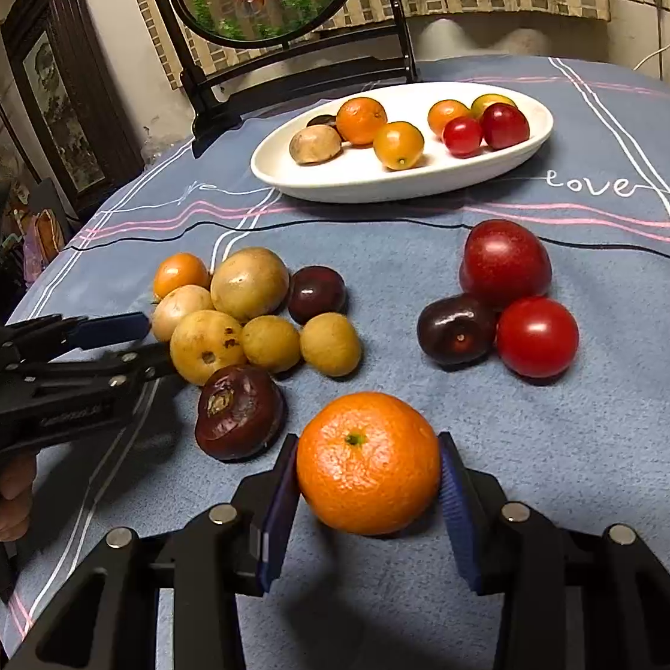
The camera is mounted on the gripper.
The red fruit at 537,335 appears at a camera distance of 122 mm.
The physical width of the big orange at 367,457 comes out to 42 mm.
